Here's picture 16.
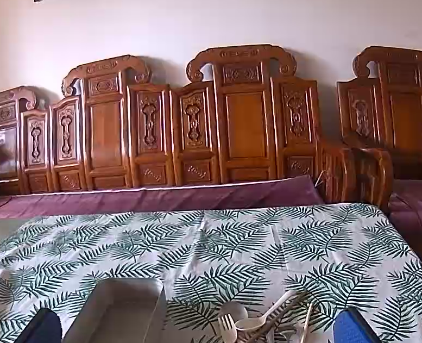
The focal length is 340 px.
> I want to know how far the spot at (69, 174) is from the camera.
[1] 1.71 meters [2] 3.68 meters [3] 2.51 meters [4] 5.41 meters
1
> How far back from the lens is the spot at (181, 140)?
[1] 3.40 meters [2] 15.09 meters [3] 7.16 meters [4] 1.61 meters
4
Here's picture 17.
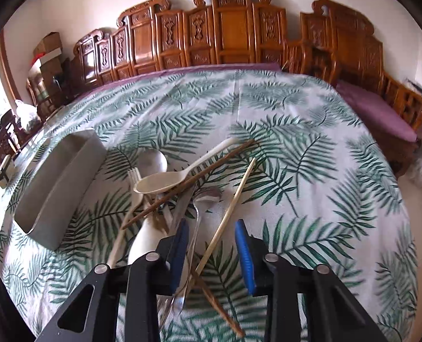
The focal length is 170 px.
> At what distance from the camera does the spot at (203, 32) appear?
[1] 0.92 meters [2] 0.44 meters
1
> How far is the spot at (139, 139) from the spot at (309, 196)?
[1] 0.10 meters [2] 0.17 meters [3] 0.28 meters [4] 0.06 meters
3
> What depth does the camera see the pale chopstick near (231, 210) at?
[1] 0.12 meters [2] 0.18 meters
2
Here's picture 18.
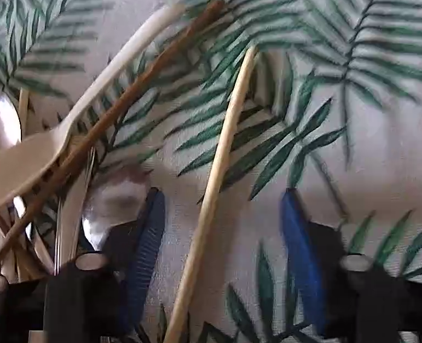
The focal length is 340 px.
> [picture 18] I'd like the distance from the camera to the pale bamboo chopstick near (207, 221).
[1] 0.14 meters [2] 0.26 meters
1
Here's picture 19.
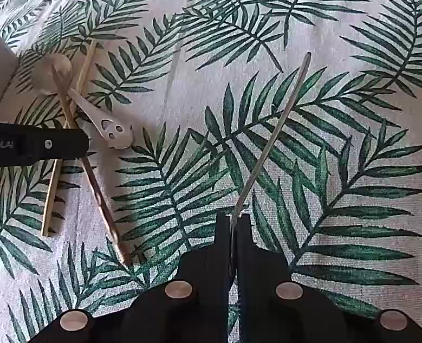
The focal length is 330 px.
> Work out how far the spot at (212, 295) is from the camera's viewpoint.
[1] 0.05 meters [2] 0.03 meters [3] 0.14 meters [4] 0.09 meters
4
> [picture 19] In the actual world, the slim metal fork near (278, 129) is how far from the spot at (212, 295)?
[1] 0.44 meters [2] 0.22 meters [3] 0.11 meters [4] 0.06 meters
3
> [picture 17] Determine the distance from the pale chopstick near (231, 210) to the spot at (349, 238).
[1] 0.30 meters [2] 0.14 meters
2
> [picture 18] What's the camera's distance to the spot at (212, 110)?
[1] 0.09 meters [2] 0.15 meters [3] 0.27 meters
2
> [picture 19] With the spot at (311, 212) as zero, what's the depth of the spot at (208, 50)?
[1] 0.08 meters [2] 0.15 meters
1
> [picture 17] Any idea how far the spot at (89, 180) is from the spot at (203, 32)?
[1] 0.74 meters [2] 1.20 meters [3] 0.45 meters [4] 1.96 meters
2
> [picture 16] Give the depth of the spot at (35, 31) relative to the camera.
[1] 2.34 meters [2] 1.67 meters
2
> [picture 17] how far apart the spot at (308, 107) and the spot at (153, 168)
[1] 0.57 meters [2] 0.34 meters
2
